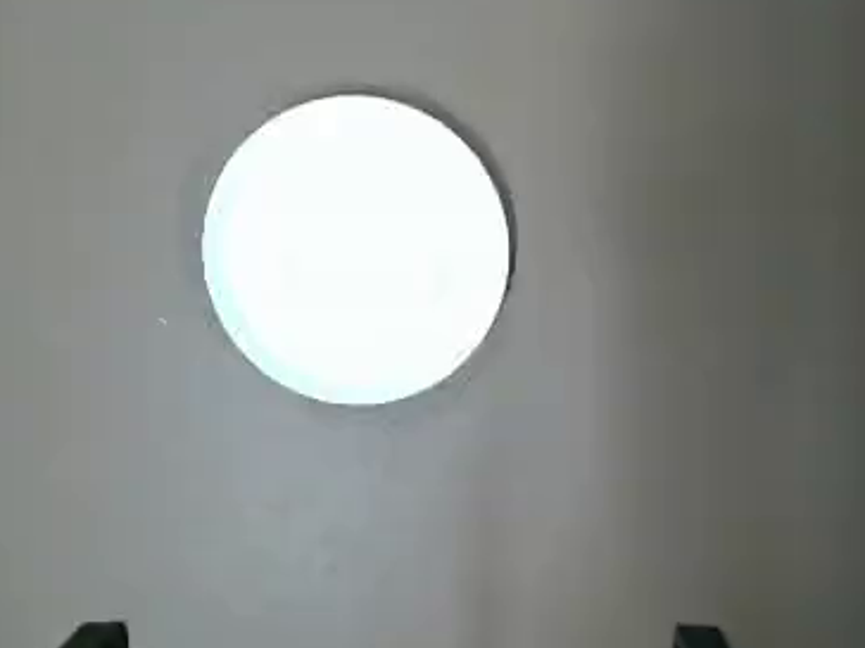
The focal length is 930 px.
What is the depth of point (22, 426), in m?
0.601
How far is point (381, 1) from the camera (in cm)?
54.8
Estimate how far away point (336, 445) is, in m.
0.592
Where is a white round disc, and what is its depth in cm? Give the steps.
Pixel: (352, 221)
Edges: (203, 249), (509, 249)
Apparent size = 509 - 203 = 306 px
Physical size ~ 18.6 cm
Depth = focal length * physical size / apparent size = 930 * 18.6 / 306 = 56.5 cm
